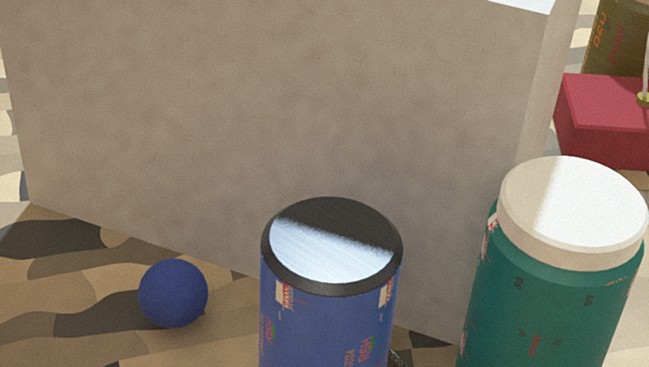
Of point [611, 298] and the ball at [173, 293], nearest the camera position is point [611, 298].
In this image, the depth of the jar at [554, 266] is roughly 16.4in.
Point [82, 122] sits 22.0in from the camera.
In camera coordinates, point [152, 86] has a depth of 20.5in.
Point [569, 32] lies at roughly 22.7in from the camera.
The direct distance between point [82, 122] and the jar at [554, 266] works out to 11.5in.
